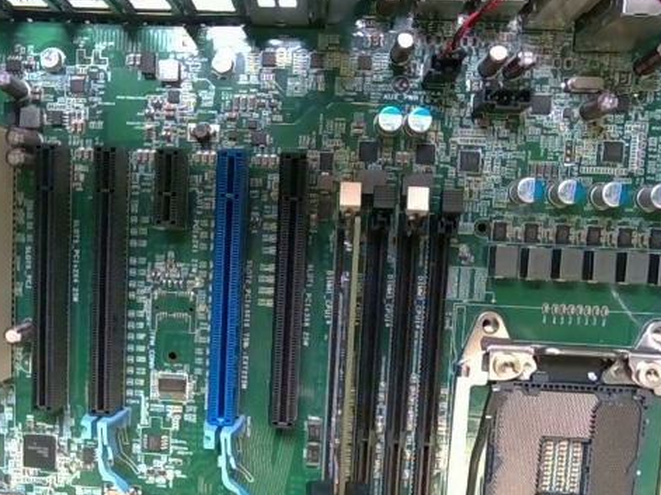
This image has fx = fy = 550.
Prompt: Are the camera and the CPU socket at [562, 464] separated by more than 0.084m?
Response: yes

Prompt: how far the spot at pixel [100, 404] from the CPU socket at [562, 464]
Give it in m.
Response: 0.160

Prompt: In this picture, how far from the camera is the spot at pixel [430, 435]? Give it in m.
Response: 0.188

